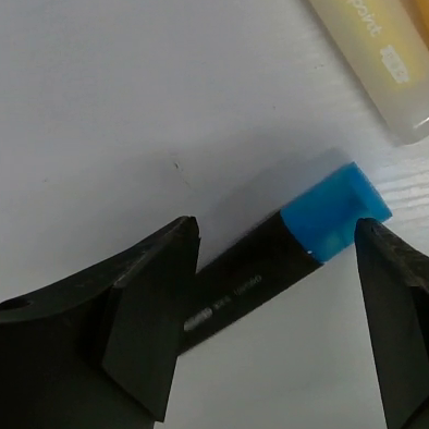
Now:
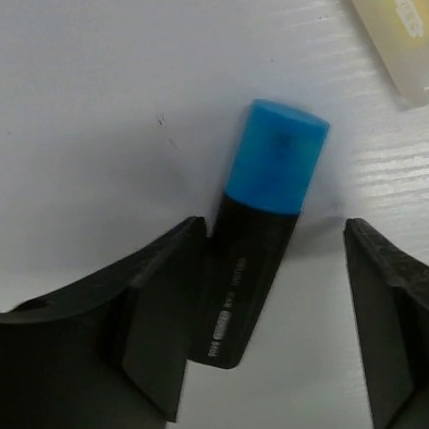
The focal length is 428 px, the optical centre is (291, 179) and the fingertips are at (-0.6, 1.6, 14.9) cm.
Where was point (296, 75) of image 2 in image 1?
[297, 119]
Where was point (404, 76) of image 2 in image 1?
[394, 116]
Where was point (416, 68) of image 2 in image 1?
[404, 108]
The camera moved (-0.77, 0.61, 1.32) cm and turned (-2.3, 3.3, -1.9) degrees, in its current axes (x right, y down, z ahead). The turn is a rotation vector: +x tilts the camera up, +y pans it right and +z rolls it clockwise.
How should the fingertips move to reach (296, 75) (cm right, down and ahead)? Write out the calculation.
Match in image 1: (297, 119)
Lens distortion: small
Corrected for the turn = (297, 119) rotated by (2.3, -3.3, 1.9) degrees = (275, 101)
Parallax in y = 101 - 75 = 26 px
Pixels from centre = 101 - 179 = -78 px
Depth = (focal length × move down - pixels from centre × move ahead) / parallax = (428 × 0.61 - (-78) × 1.32) / 26 = (261.08 - (-102.96)) / 26 = 364.04 / 26 = 14.0 cm
Right of the camera = (x - centre x) × depth / focal length = (296 - 291) × 14.0 / 428 = 0.2 cm
Down from the camera = (y - centre y) × depth / focal length = (75 - 179) × 14.0 / 428 = -3.4 cm
Offset = (right, down, depth) - fingertips = (0.2, -3.4, 14.0) - (-0.6, 1.6, 14.9) = (0.8, -5.0, -0.9) cm
Between the fingers? no
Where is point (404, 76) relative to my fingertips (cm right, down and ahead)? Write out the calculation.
Match in image 1: (394, 116)
Lens distortion: small
Corrected for the turn = (394, 116) rotated by (2.3, -3.3, 1.9) degrees = (371, 102)
Parallax in x = 371 - 404 = -33 px
Pixels from centre = 371 - 291 = 80 px
Depth = (focal length × move right - pixels from centre × move ahead) / parallax = (428 × (-0.77) - 80 × 1.32) / (-33) = (-329.56 - 105.6) / (-33) = -435.16 / (-33) = 13.2 cm
Right of the camera = (x - centre x) × depth / focal length = (404 - 291) × 13.2 / 428 = 3.5 cm
Down from the camera = (y - centre y) × depth / focal length = (76 - 179) × 13.2 / 428 = -3.2 cm
Offset = (right, down, depth) - fingertips = (3.5, -3.2, 13.2) - (-0.6, 1.6, 14.9) = (4.1, -4.8, -1.7) cm
Between the fingers? no
